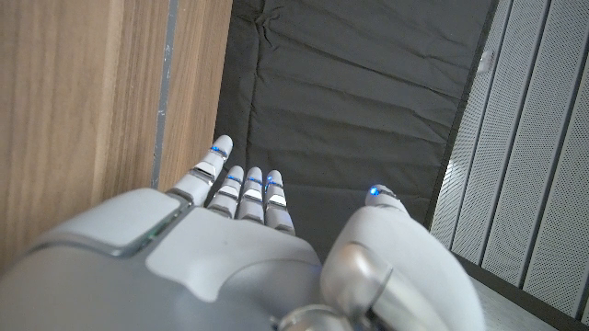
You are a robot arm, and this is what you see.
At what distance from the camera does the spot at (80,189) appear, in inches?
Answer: It's roughly 5.3 in from the lens.
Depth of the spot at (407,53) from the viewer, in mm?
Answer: Maybe 664 mm.
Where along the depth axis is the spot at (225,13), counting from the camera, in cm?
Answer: Somewhere near 40.1 cm.
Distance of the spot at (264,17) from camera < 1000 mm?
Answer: Yep.
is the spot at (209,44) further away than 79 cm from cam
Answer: Nope.
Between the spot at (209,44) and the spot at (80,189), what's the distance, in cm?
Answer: The distance is about 29.2 cm.
